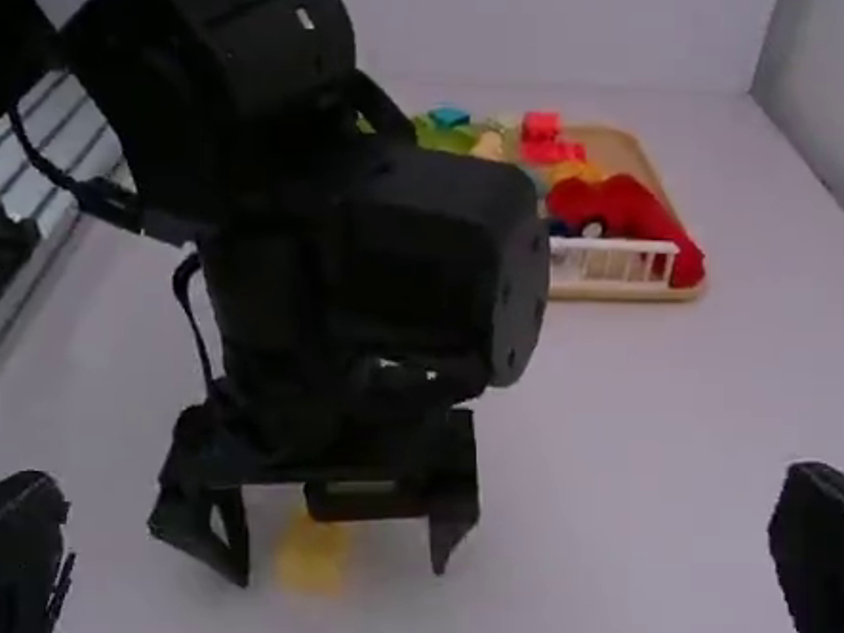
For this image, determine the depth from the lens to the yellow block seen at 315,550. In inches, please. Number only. 15.2
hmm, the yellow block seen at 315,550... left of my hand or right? left
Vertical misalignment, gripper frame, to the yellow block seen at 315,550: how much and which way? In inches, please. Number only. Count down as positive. 9.5
